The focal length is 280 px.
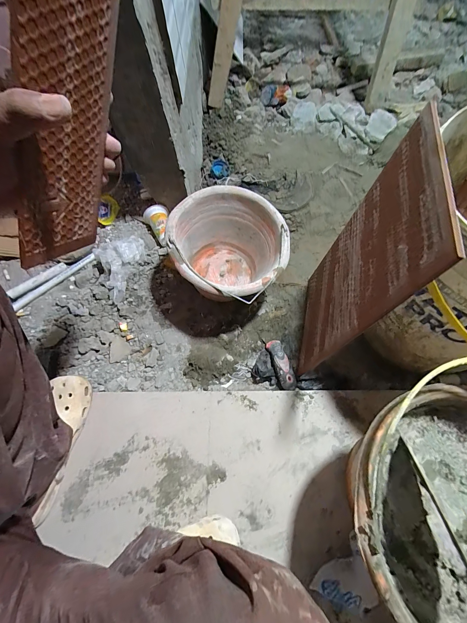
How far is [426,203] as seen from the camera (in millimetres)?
287

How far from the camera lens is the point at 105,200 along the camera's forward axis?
0.76 metres

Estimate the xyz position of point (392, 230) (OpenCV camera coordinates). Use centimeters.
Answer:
(19.7, -10.1, 34.6)

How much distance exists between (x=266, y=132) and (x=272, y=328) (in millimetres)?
770

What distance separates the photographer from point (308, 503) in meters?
0.48

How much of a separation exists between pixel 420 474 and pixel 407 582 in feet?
0.37

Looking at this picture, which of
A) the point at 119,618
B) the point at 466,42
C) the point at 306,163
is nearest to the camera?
the point at 119,618

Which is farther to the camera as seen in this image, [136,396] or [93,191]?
[136,396]

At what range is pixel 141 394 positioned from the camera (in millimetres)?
555

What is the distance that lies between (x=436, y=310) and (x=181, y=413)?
0.46 meters

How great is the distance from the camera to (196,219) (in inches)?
24.48

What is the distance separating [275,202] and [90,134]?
61.2 centimetres

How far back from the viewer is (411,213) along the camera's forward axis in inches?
12.23

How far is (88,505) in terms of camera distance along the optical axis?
1.598 ft

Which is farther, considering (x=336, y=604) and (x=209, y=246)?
(x=209, y=246)

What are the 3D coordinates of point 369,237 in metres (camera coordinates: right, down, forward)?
(0.200, -0.109, 0.408)

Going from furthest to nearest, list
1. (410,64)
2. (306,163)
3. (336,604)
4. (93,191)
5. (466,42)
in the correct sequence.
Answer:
1. (466,42)
2. (410,64)
3. (306,163)
4. (336,604)
5. (93,191)

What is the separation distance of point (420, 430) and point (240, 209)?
0.53m

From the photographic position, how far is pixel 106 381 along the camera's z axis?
1.972 ft

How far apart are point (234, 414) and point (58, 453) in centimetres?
29.3

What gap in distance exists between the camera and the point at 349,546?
1.424 ft

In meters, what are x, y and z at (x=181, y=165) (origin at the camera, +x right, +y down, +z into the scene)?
(-0.117, -0.332, 0.632)

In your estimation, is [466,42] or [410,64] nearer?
[410,64]
